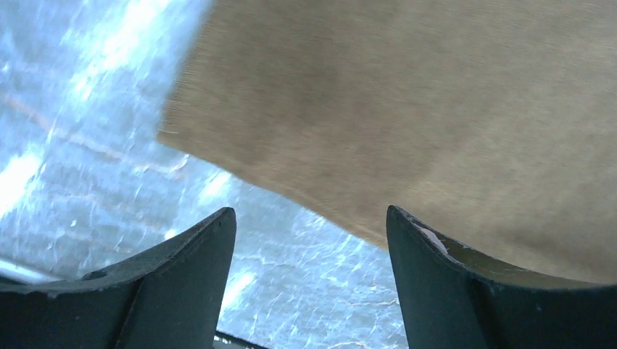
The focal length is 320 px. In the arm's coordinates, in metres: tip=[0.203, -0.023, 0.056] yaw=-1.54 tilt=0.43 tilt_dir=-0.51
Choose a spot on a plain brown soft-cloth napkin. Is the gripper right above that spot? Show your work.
Plain brown soft-cloth napkin: at (427, 105)
Where the gripper would land: (291, 166)
Gap right in the image ≈ 0.084 m
Gap up in the image ≈ 0.032 m
Image right, in the arm's axes = (cos(yaw), sin(yaw)) = (cos(-1.54), sin(-1.54)) = (0.031, -1.000)
Image up, in the arm's axes = (-sin(yaw), cos(yaw)) = (1.000, 0.031)
Move = gap right × image right + gap up × image up = 0.084 × (0.031, -1.000) + 0.032 × (1.000, 0.031) = (0.035, -0.083) m
New position = tip + move = (0.203, -0.023) + (0.035, -0.083) = (0.238, -0.106) m
Distance to move = √(0.035² + (-0.083)²) = 0.090 m
Lined up (within 0.02 m)? 0.090 ≥ 0.02, so no
